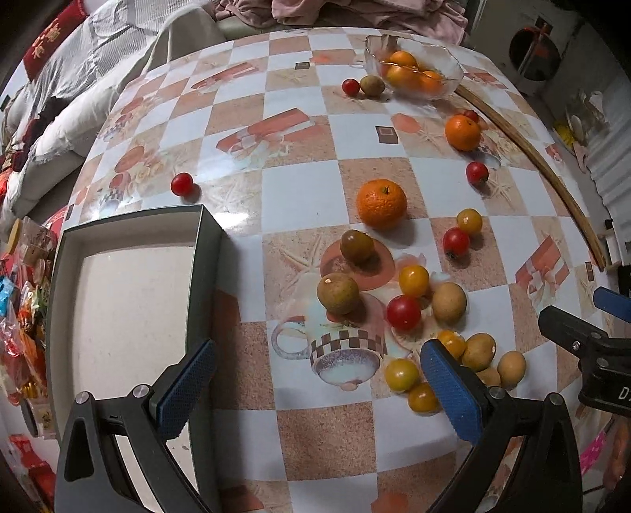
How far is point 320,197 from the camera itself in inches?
7.27

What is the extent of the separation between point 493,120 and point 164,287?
16.09 inches

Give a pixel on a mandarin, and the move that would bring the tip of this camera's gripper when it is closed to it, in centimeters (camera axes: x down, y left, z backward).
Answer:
(381, 203), offset (-7.8, -4.2, -2.0)

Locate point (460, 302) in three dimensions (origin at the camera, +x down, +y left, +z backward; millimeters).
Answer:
(21, -92, -136)

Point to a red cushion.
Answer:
(51, 38)

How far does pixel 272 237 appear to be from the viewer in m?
0.18

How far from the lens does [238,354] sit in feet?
0.51

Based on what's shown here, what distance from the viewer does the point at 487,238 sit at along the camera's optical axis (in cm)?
17.1

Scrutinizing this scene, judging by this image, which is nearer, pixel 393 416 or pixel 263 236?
pixel 393 416

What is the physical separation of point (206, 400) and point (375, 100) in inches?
12.72

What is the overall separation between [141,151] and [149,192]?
83mm

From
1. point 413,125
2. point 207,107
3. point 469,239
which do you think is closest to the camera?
point 469,239

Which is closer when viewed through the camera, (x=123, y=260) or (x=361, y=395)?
(x=361, y=395)

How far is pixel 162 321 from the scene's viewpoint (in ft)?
0.52

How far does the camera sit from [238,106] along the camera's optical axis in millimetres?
222

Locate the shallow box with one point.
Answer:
[130, 299]

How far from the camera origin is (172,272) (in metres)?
0.17

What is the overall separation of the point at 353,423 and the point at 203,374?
0.348 ft

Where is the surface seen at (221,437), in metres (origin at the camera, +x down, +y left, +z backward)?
(0.123, 0.071, -0.138)

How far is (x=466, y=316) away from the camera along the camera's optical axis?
0.511 feet
